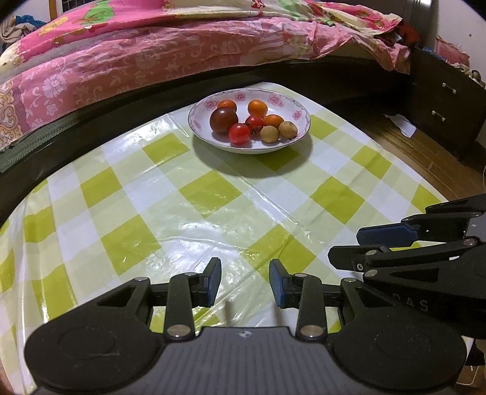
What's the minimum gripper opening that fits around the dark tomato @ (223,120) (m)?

Maybe 0.042 m.

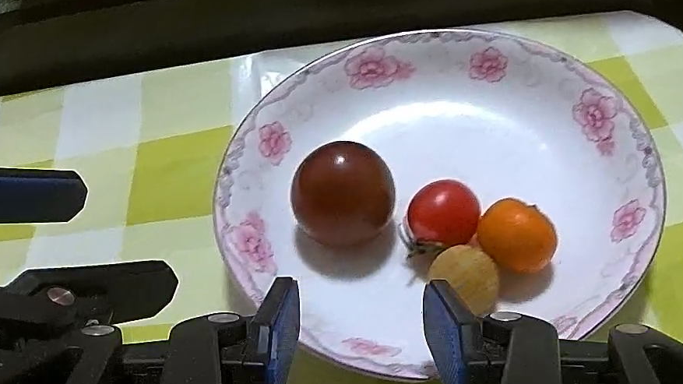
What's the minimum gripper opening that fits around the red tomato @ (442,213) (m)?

Maybe 0.028 m.

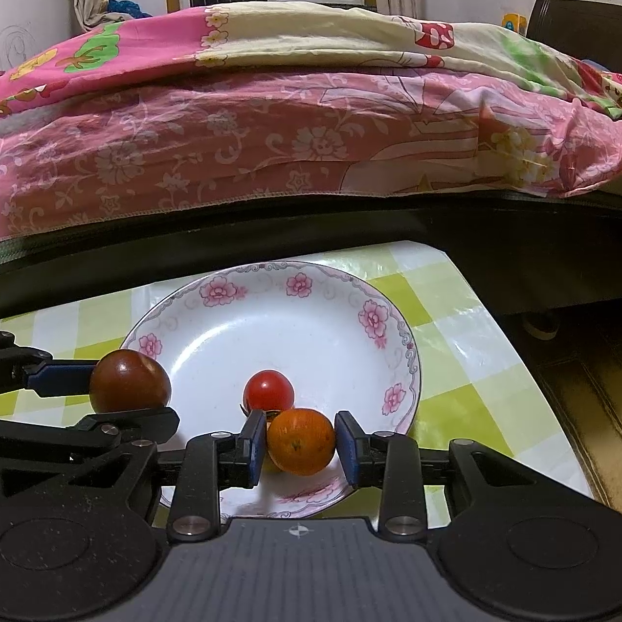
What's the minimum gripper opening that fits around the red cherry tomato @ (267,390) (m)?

Maybe 0.027 m.

